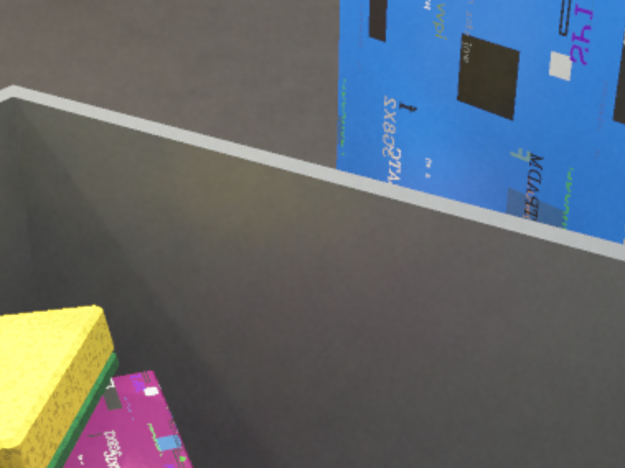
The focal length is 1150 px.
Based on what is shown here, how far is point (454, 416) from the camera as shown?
39.6 cm

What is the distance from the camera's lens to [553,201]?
0.491m

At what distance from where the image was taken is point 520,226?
1.171ft

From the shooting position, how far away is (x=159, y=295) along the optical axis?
0.452 m

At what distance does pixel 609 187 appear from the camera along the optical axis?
467 mm

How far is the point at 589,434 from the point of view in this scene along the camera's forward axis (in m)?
0.369

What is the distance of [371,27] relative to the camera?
0.542m
